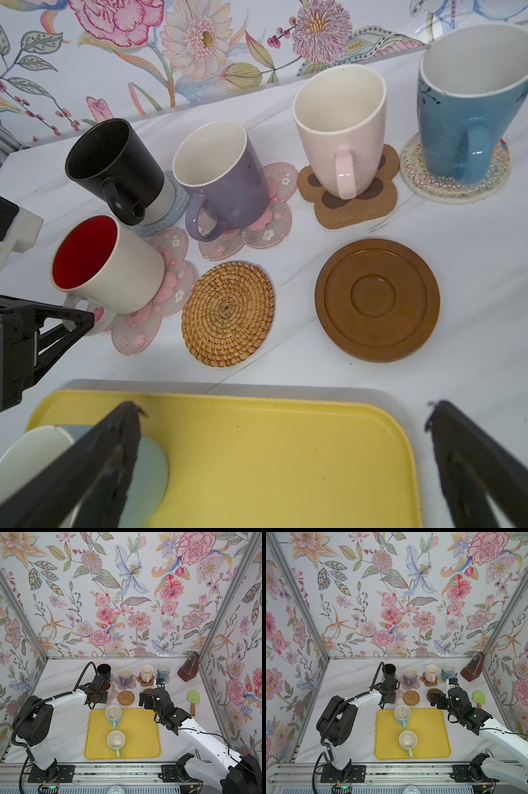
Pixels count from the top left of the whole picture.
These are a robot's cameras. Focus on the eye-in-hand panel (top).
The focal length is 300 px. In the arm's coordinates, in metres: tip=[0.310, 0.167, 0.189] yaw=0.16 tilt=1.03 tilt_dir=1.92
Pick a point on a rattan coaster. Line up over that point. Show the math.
Rattan coaster: at (228, 312)
Where the gripper would land: (343, 428)
Error right in the image ≈ -0.110 m
Error up in the image ≈ 0.102 m
Image right, in the arm's axes = (cos(yaw), sin(yaw)) = (cos(0.16), sin(0.16)) = (0.987, 0.159)
Image up, in the arm's axes = (-sin(yaw), cos(yaw)) = (-0.159, 0.987)
Move = error right · image right + error up · image up = -0.110 · (0.987, 0.159) + 0.102 · (-0.159, 0.987) = (-0.125, 0.083) m
New position = tip + move = (0.310, 0.167) + (-0.125, 0.083) = (0.185, 0.250) m
Distance to move = √((-0.125)² + 0.083²) = 0.150 m
Lined up before moving (within 0.02 m)? 0.150 ≥ 0.02, so no
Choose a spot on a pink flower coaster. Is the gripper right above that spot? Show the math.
Pink flower coaster: at (163, 293)
Where the gripper would land: (343, 428)
Error right in the image ≈ -0.200 m
Error up in the image ≈ 0.136 m
Image right, in the arm's axes = (cos(yaw), sin(yaw)) = (cos(0.16), sin(0.16)) = (0.987, 0.159)
Image up, in the arm's axes = (-sin(yaw), cos(yaw)) = (-0.159, 0.987)
Move = error right · image right + error up · image up = -0.200 · (0.987, 0.159) + 0.136 · (-0.159, 0.987) = (-0.219, 0.102) m
New position = tip + move = (0.310, 0.167) + (-0.219, 0.102) = (0.091, 0.269) m
Distance to move = √((-0.219)² + 0.102²) = 0.242 m
Lined up (within 0.02 m)? 0.242 ≥ 0.02, so no
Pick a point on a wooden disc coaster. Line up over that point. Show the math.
Wooden disc coaster: at (377, 299)
Where the gripper would land: (343, 428)
Error right in the image ≈ 0.042 m
Error up in the image ≈ 0.097 m
Image right, in the arm's axes = (cos(yaw), sin(yaw)) = (cos(0.16), sin(0.16)) = (0.987, 0.159)
Image up, in the arm's axes = (-sin(yaw), cos(yaw)) = (-0.159, 0.987)
Move = error right · image right + error up · image up = 0.042 · (0.987, 0.159) + 0.097 · (-0.159, 0.987) = (0.026, 0.102) m
New position = tip + move = (0.310, 0.167) + (0.026, 0.102) = (0.336, 0.269) m
Distance to move = √(0.026² + 0.102²) = 0.105 m
Lined up before moving (within 0.02 m)? 0.105 ≥ 0.02, so no
